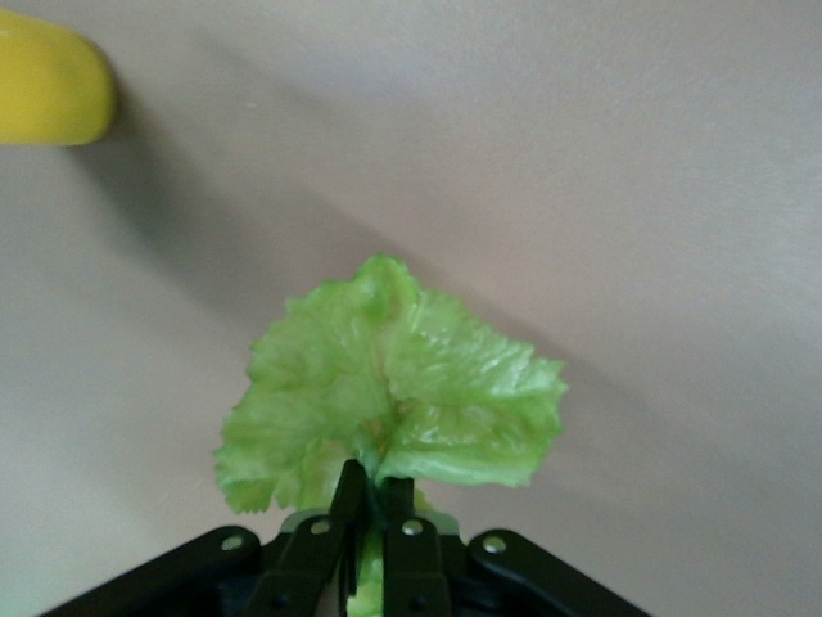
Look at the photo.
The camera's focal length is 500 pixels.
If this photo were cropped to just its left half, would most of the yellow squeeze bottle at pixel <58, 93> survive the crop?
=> yes
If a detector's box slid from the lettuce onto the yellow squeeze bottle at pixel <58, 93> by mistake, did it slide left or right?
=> left
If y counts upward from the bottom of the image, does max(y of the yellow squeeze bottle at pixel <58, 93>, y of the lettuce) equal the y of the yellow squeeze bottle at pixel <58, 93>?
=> yes
